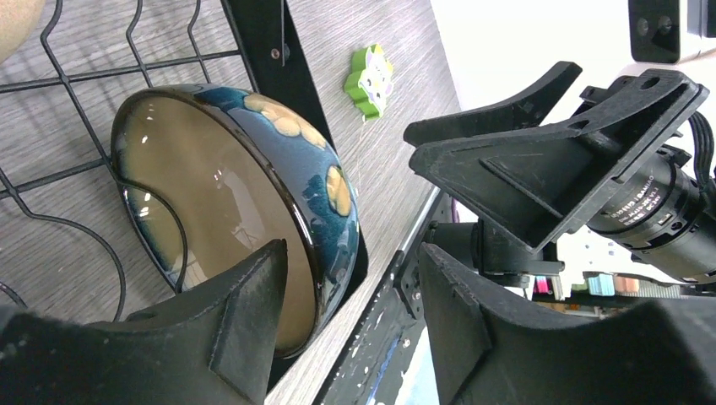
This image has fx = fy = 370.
For this photo, is the spot at pixel <461, 191> or the spot at pixel <409, 219> closer to the camera? Return JSON.
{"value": "spot at pixel <461, 191>"}
For this photo, is the spot at pixel <91, 307> or the spot at pixel <392, 110> closer to the camera? Return JSON.
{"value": "spot at pixel <91, 307>"}
For this photo, is the spot at pixel <469, 273> or the spot at pixel <366, 390> closer to the camera? Return JSON.
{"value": "spot at pixel <469, 273>"}
